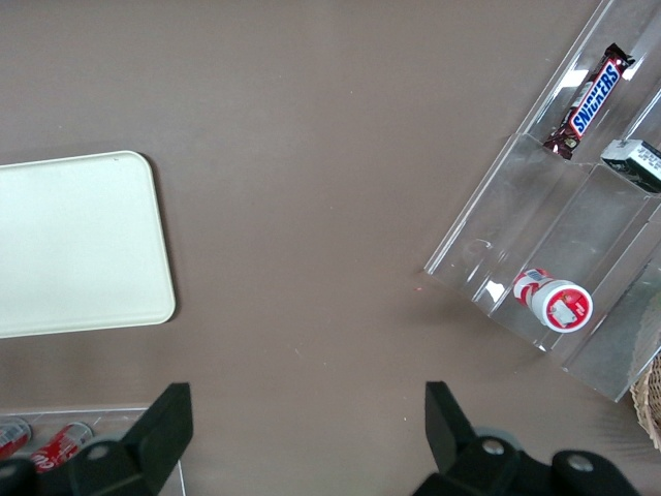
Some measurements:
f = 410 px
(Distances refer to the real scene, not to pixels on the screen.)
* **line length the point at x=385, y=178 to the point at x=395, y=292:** 17 centimeters.
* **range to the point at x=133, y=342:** 64 centimeters.
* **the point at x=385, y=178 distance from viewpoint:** 58 centimeters.
